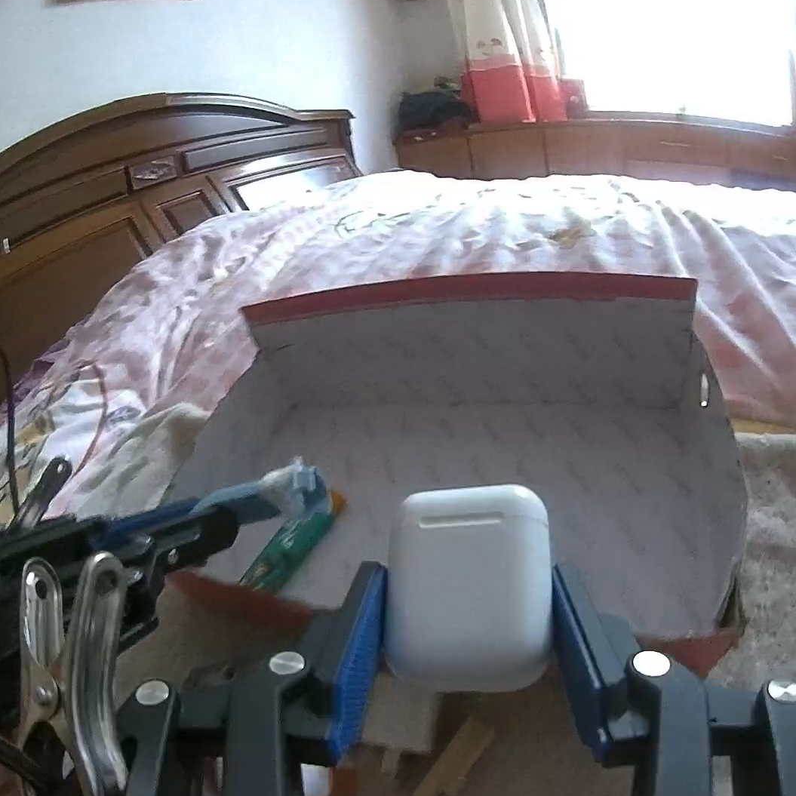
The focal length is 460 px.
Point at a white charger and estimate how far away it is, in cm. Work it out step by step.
Location: (471, 588)
Edge pixels: (388, 588), (551, 588)
Span in the image = 551 − 388 = 163 px
Physical span ≈ 3.9 cm
Distance from the camera = focal length × physical span / span in the image = 460 × 3.9 / 163 = 11.0 cm
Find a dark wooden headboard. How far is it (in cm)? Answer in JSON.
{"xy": [140, 187], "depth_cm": 84.8}
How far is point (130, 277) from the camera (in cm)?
55.7
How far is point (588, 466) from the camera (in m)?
0.24
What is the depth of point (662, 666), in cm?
7.2
